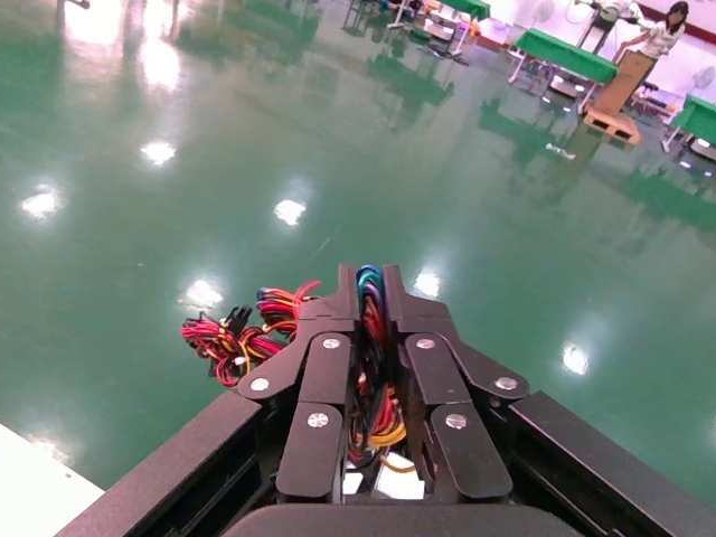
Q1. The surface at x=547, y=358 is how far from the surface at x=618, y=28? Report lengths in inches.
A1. 194.4 inches

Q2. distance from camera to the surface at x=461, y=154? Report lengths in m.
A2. 3.299 metres

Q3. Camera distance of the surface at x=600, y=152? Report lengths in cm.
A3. 423.4 centimetres

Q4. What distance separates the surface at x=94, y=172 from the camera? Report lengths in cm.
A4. 196.5 centimetres

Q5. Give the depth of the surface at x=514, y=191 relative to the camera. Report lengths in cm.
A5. 311.2 centimetres

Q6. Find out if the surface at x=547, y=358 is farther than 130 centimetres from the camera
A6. yes

